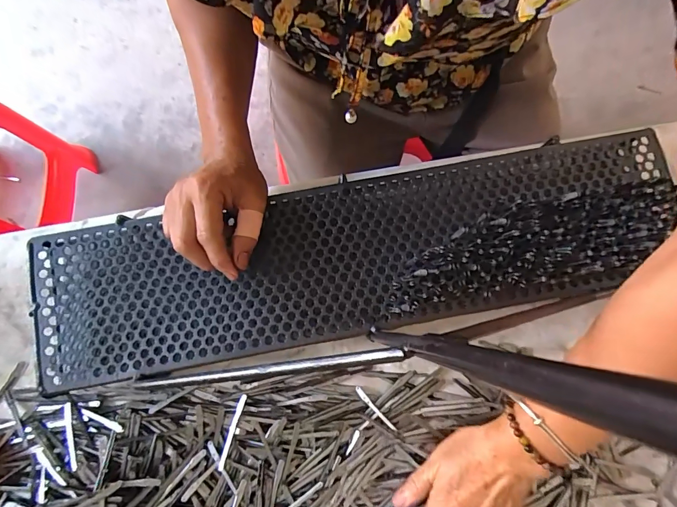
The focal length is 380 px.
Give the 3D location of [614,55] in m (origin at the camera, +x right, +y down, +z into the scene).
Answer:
(0.809, -0.582, 1.168)

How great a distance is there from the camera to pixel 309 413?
369 mm

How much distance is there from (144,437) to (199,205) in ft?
0.77

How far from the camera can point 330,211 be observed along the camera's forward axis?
36.0cm

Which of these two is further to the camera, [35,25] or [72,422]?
[35,25]

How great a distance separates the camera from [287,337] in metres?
0.34

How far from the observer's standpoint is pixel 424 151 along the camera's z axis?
0.69 m

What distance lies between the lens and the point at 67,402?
14.81 inches

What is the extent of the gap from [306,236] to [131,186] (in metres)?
0.95

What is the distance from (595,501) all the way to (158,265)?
478 mm

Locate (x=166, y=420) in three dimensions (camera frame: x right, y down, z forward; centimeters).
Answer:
(-16.8, 16.4, 36.5)

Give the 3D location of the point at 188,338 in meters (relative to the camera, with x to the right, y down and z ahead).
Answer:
(-0.135, 0.077, 0.338)

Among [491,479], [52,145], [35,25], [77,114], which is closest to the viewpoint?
[491,479]

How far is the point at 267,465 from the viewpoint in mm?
358

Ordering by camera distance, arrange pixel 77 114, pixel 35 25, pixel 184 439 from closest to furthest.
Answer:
pixel 184 439
pixel 77 114
pixel 35 25

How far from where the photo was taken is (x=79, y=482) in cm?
33.3

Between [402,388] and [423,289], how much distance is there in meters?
0.11

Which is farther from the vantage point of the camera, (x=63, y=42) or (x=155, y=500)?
(x=63, y=42)

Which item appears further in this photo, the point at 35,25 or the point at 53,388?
the point at 35,25

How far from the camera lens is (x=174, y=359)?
0.33 m

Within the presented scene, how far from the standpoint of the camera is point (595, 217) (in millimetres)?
346

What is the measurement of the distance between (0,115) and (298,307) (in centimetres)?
91.8

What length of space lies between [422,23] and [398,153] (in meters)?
0.30
